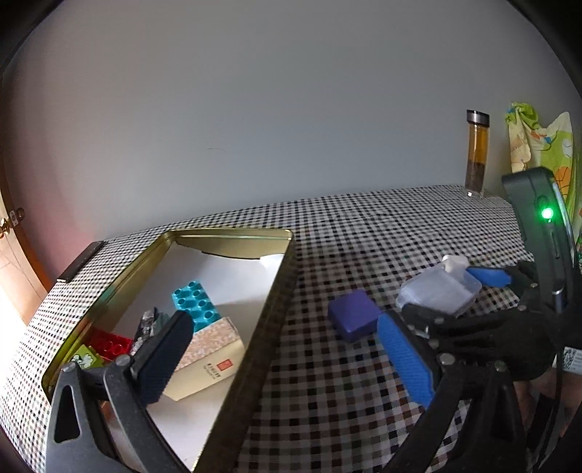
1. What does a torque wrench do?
It tightens a fastener to a set amount of torque.
2. Depth to the turquoise studded brick at (195, 304), please. Use millimeters.
Approx. 175 mm.
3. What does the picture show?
A table with a checked cloth holds an open bin of small items, a dark blue block and a tall amber container, with black gripper parts in view.
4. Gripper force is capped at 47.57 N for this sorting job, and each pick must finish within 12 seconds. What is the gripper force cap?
The gripper force is capped at 47.57 N.
5. Less than 260 mm between the lens and the point at (371, 201)?
No.
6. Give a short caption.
Robot grippers work over a checked tabletop beside a bin of mixed items.
